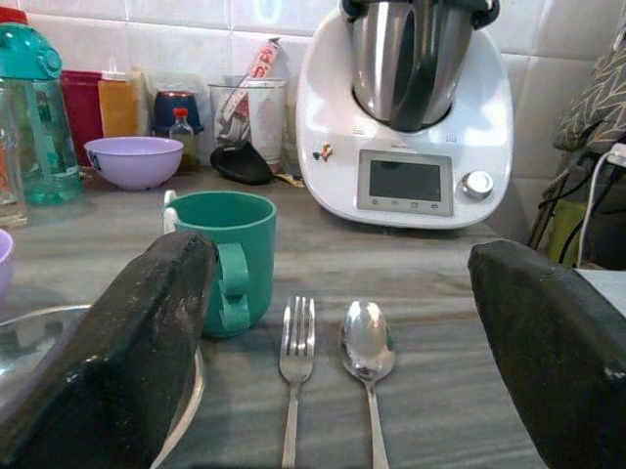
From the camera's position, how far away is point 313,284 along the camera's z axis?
1.217ft

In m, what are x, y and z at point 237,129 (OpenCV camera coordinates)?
(-0.126, -0.174, 0.688)

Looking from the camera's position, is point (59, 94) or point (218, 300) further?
point (59, 94)

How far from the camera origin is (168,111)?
670mm

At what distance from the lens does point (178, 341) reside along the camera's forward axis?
0.244ft

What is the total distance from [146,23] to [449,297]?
26.79 inches

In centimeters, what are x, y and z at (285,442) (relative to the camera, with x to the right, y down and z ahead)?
(-1.3, 11.4, 21.1)

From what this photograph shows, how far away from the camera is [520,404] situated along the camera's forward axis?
7.8 centimetres

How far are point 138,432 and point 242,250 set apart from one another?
18.4cm

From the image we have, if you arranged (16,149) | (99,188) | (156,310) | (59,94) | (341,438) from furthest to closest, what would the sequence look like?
(99,188), (59,94), (16,149), (341,438), (156,310)

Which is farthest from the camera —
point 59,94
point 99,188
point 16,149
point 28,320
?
point 99,188

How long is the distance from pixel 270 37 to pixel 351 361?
626 mm

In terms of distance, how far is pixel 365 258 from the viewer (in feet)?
1.422

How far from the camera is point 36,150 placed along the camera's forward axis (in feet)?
1.573

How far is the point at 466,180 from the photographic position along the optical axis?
0.496 meters

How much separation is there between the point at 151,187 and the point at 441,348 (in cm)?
48.1

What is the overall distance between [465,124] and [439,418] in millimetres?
418

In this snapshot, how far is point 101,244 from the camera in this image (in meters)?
0.418

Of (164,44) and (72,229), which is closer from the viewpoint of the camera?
(72,229)

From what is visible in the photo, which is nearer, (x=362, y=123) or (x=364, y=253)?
(x=364, y=253)

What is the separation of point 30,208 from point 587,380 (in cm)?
58.6

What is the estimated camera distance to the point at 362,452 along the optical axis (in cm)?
21.0

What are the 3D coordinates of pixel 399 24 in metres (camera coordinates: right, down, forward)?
(0.111, -0.254, 0.488)
